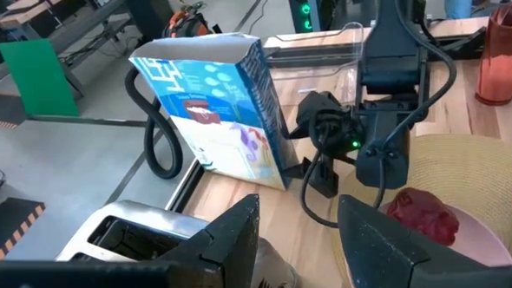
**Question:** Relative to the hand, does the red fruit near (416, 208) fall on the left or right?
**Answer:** right

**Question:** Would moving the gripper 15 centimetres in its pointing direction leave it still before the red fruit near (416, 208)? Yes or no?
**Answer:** yes

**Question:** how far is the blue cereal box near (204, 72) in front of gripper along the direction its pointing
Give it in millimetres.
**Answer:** 288 millimetres

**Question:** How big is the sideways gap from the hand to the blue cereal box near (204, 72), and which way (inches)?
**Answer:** left: 4.2 inches

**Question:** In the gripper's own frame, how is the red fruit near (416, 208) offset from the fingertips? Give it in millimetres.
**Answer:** right: 169 millimetres; down: 129 millimetres; forward: 221 millimetres

